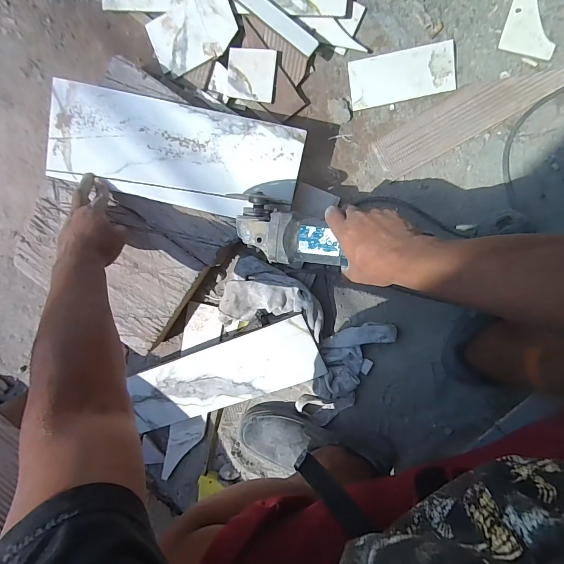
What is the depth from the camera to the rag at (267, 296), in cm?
60.5
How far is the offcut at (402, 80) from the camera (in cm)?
56.5
